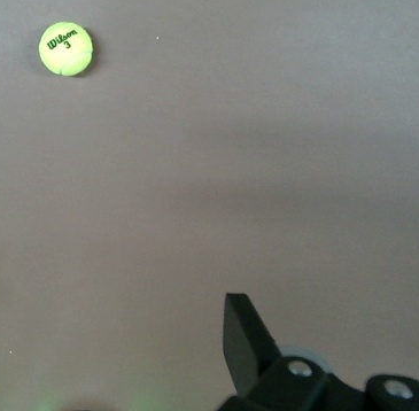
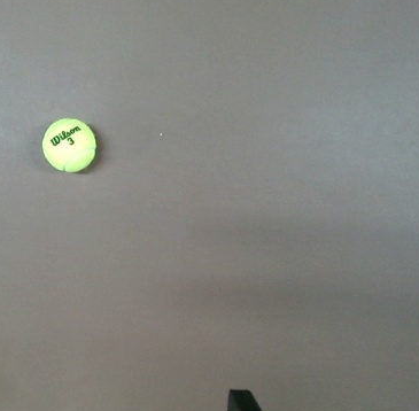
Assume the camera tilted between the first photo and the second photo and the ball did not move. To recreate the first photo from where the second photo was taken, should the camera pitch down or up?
down
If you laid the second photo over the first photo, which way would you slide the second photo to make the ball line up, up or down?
up
